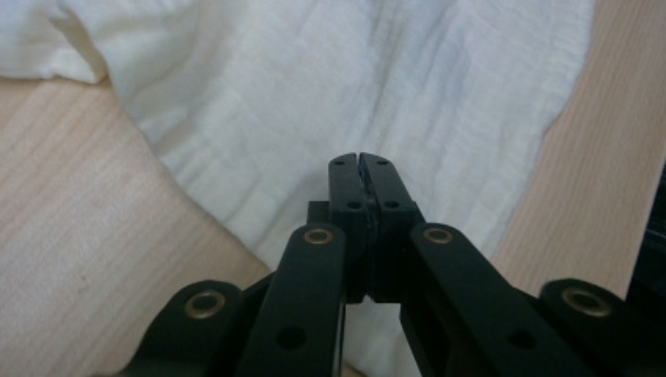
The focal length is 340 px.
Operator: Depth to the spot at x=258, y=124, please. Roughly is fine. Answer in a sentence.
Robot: The spot at x=258, y=124 is at a depth of 11 cm.
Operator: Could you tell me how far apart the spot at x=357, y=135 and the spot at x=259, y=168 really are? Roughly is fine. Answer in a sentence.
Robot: Between the spot at x=357, y=135 and the spot at x=259, y=168, the distance is 3 cm.
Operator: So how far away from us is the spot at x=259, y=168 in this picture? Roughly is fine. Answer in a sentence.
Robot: The spot at x=259, y=168 has a depth from the camera of 11 cm.
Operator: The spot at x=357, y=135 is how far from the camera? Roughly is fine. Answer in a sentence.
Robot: In camera coordinates, the spot at x=357, y=135 has a depth of 12 cm.
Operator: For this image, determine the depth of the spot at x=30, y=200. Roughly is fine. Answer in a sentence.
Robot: The distance from the camera to the spot at x=30, y=200 is 10 cm.
